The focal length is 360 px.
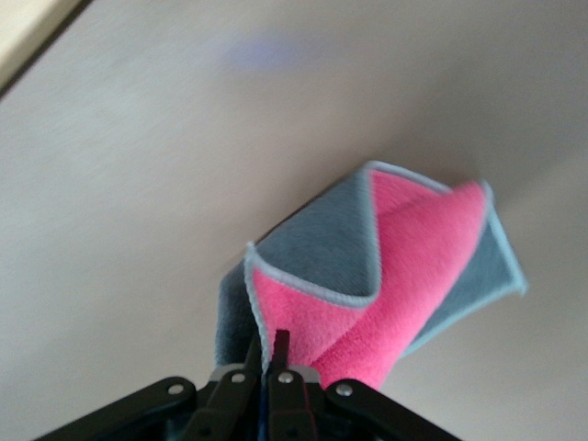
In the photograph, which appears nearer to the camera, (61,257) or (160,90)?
(160,90)

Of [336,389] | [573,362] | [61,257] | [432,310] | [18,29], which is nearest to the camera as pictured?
[336,389]

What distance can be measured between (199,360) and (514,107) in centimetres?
25.4

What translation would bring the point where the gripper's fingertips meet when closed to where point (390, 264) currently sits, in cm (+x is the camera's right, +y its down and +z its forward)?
(6.1, -3.7, 2.4)

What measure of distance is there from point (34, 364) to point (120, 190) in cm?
15.3

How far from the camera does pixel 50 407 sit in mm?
266

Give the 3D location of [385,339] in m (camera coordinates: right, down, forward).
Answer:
(0.045, 0.059, 0.178)

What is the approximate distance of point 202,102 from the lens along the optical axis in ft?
0.593

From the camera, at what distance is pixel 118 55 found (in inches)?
6.67

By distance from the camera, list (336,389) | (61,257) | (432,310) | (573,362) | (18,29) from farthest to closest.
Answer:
(573,362), (61,257), (432,310), (18,29), (336,389)

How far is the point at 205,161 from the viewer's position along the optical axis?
0.635 feet

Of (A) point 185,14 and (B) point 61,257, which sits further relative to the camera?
(B) point 61,257

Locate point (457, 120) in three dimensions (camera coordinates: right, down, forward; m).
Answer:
(0.087, -0.055, 0.191)

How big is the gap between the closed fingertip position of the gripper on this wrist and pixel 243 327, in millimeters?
22

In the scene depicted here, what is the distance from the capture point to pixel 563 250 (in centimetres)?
23.0

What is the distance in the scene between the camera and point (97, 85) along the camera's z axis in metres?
0.175

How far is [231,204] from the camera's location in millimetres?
205

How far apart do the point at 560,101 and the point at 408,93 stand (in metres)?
0.085

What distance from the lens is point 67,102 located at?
17.7 centimetres

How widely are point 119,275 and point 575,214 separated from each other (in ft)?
0.940

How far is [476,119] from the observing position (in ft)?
0.629

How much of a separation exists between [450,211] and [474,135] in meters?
0.044

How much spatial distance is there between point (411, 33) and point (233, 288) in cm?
16.2

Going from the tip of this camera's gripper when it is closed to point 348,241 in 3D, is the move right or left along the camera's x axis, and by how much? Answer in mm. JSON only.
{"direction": "right", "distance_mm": 38}

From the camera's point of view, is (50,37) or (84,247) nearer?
(50,37)

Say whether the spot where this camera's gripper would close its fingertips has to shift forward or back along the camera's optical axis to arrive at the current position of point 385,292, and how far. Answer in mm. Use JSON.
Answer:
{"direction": "forward", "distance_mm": 19}

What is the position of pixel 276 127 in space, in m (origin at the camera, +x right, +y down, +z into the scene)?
(-0.011, -0.050, 0.188)
